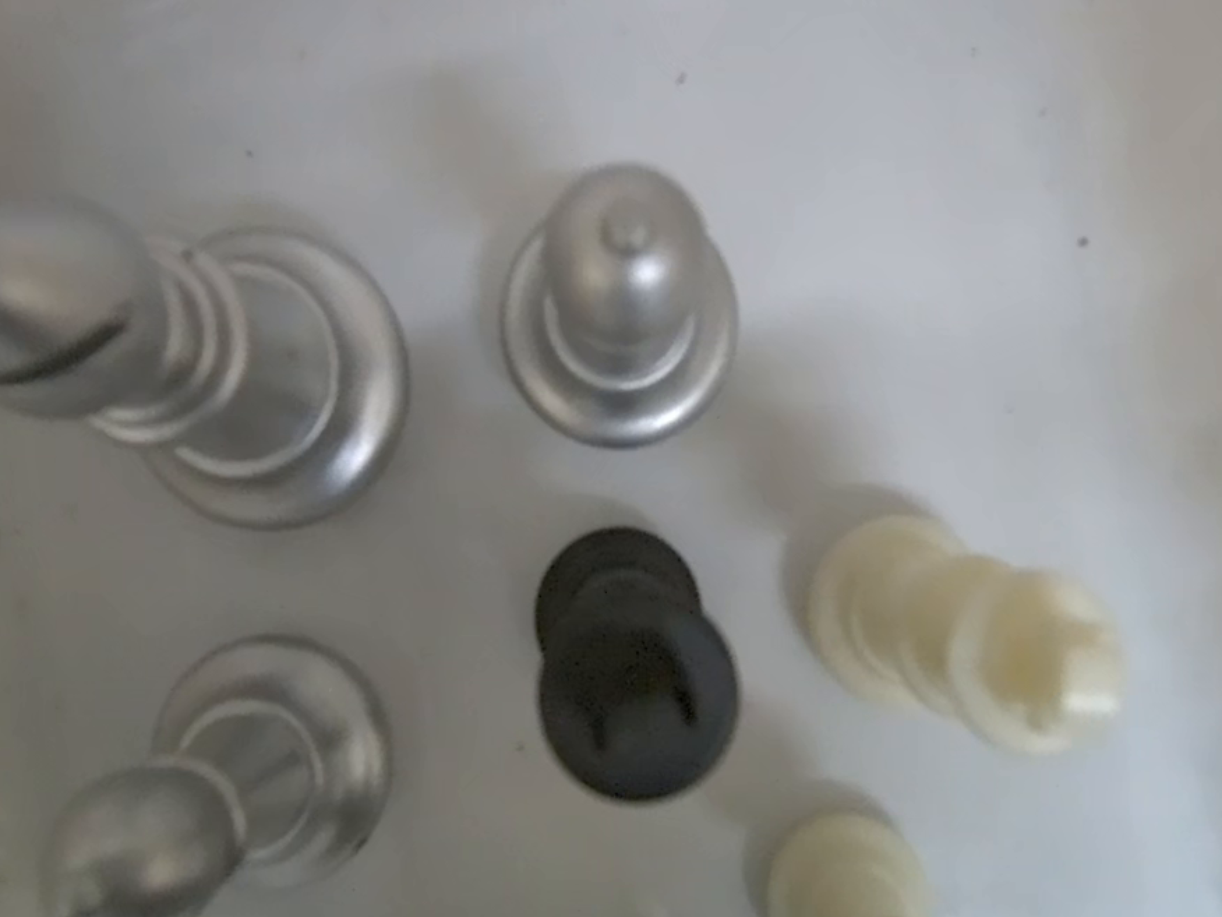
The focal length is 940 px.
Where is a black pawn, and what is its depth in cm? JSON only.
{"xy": [640, 679], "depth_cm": 6.5}
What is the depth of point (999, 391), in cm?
10.5
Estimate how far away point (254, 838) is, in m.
0.09
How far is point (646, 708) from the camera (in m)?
0.07
